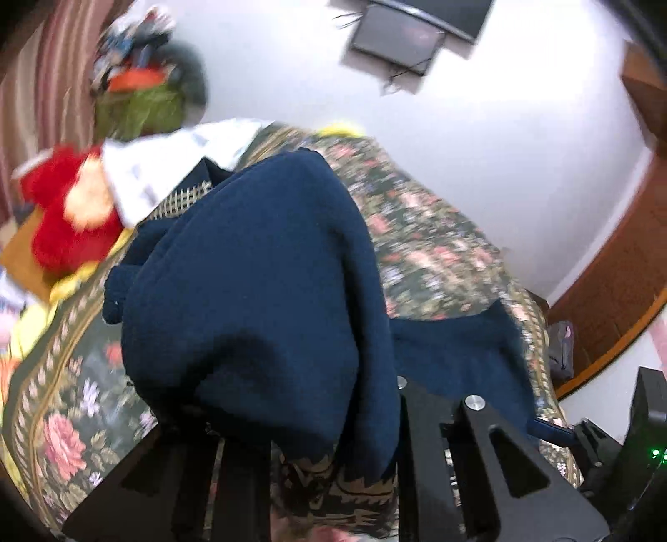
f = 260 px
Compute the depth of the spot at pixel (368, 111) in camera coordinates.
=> Along the camera's viewing axis, the spot at pixel (368, 111) is 1.145 meters out.
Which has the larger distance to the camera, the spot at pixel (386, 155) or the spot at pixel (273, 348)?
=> As for the spot at pixel (386, 155) and the spot at pixel (273, 348), the farther away is the spot at pixel (386, 155).
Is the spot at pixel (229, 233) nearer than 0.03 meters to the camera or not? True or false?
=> false
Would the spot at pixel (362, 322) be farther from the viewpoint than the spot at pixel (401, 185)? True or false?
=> false
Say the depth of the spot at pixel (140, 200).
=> The depth of the spot at pixel (140, 200) is 0.321 meters.
